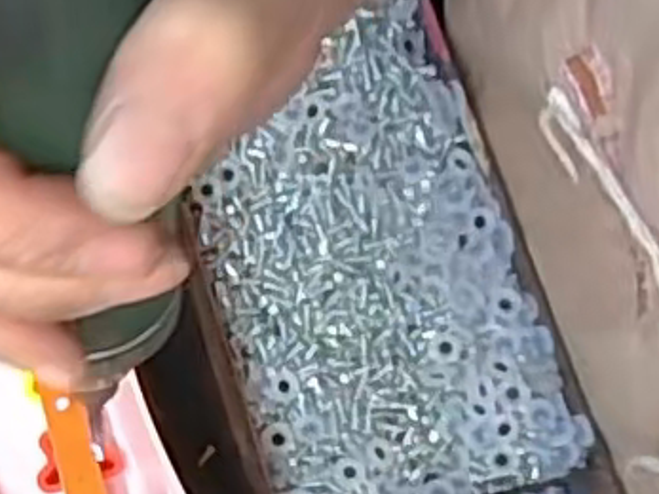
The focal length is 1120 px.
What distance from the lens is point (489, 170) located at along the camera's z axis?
1.242ft

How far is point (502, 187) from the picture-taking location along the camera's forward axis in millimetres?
376

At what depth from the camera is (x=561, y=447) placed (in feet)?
1.152

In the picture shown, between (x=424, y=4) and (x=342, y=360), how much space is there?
121mm

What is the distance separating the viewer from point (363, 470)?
34.2cm

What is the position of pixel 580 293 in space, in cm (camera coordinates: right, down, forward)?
(7.0, 1.5, 34.4)

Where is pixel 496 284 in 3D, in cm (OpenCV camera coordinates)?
(5.0, 1.3, 36.7)

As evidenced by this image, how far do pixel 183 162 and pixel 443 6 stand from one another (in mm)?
240

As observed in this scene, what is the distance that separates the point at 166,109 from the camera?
159 millimetres

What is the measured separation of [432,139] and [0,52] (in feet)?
0.785

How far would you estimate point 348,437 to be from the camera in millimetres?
345

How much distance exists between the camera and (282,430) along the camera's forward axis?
0.341 m

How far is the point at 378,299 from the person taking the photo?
36.3cm

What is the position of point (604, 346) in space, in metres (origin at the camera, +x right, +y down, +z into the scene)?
(0.075, 0.029, 0.333)

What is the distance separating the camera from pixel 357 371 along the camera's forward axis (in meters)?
0.354
